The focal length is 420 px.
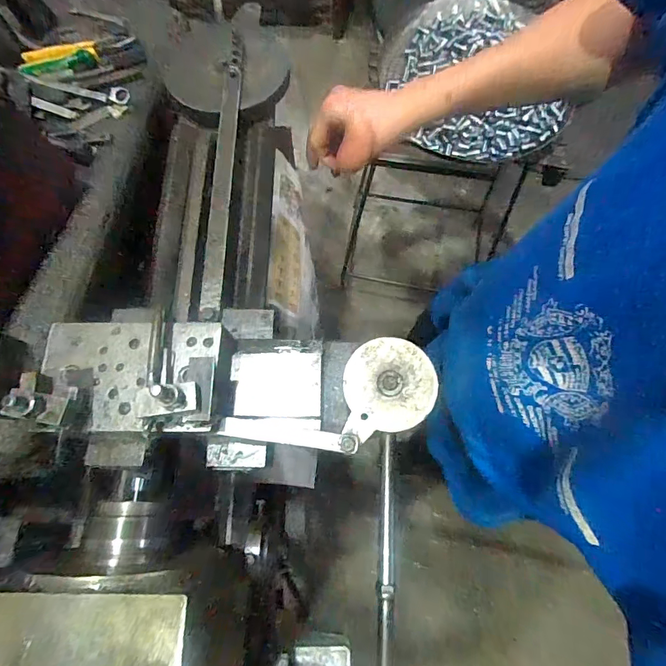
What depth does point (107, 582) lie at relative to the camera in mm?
282

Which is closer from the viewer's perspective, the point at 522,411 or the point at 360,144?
the point at 522,411

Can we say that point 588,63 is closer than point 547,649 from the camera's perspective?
Yes

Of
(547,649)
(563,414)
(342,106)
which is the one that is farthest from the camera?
(547,649)

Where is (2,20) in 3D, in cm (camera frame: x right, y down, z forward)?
(-53.5, -50.5, 67.8)

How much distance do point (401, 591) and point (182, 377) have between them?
1111 millimetres

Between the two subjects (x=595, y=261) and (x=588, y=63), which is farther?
(x=588, y=63)

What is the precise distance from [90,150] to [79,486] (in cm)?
50.0

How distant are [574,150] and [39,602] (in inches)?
38.63

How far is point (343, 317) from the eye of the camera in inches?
56.41

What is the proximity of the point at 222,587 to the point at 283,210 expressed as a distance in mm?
588

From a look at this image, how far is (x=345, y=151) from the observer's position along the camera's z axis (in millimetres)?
444

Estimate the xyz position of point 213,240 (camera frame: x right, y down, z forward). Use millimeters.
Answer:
(-152, -118, 531)

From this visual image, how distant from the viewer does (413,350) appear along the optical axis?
0.462 meters

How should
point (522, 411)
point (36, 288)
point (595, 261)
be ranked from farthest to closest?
point (36, 288)
point (522, 411)
point (595, 261)

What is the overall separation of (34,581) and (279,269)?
0.491 m

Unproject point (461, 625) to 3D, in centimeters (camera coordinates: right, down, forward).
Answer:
(36.5, 83.4, 119.4)

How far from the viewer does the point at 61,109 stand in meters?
0.648

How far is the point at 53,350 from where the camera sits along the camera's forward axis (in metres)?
0.436

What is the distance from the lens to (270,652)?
1.827ft

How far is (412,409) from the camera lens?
0.448 m

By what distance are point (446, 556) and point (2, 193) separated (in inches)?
53.98

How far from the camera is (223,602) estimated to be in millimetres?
574
